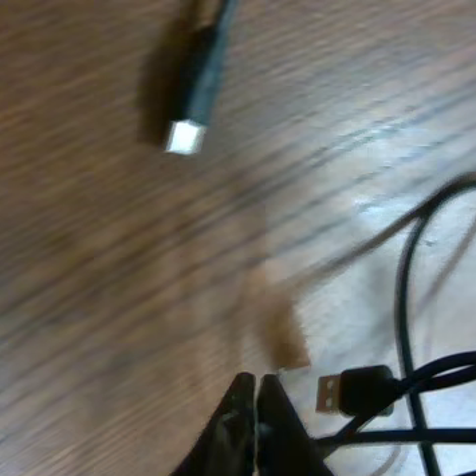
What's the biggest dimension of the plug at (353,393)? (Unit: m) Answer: Approximately 0.028 meters.
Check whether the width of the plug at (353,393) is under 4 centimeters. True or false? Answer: true
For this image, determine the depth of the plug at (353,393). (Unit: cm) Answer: I'd say 15.5 centimeters.
